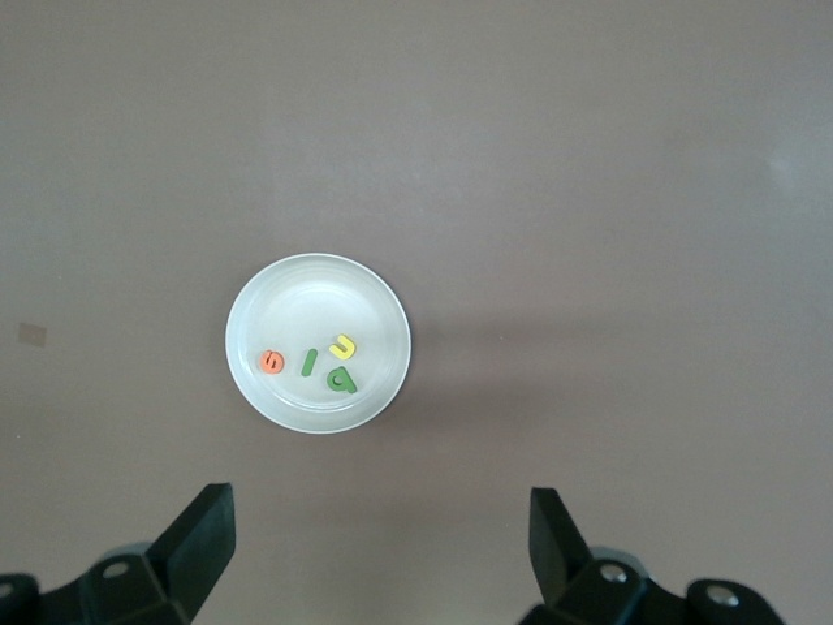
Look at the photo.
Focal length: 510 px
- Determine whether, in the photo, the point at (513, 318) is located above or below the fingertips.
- above
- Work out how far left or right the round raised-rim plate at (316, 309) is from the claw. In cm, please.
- left 9.9cm
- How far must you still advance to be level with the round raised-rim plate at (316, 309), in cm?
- 39.9cm
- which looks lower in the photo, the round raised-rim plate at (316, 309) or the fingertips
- the fingertips
